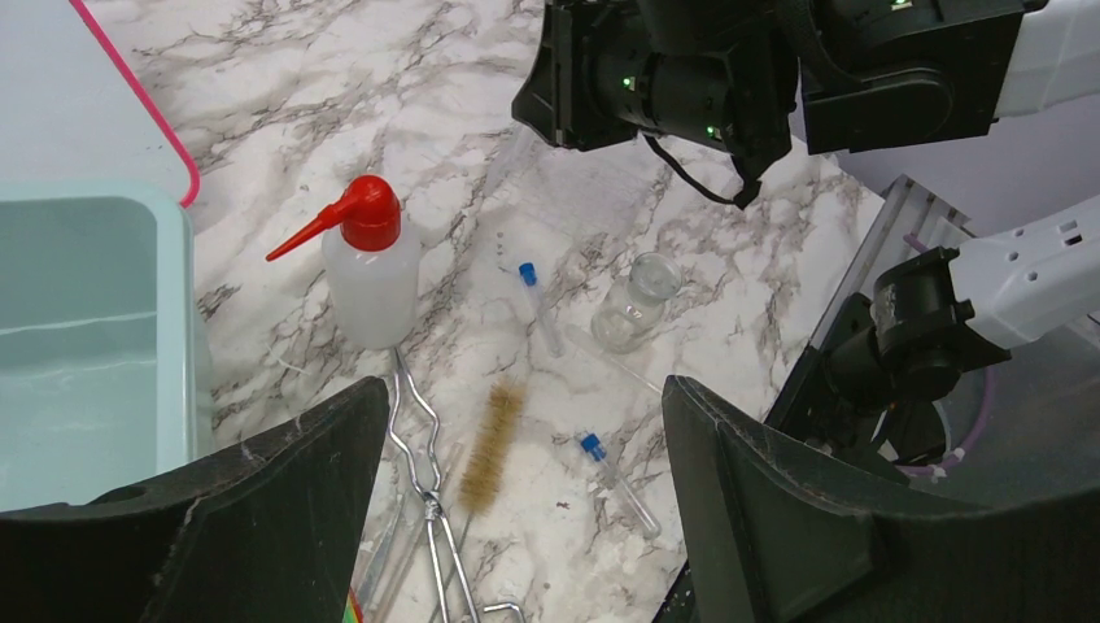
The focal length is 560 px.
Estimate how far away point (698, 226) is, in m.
0.551
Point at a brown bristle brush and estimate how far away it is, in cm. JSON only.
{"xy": [479, 487], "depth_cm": 38.3}
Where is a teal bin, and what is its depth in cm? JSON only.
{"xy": [104, 351], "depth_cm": 35.3}
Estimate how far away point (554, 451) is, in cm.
41.1
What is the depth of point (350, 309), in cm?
36.5
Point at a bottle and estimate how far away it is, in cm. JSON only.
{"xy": [628, 317], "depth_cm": 41.8}
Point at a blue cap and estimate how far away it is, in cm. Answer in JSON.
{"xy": [589, 441], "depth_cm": 41.2}
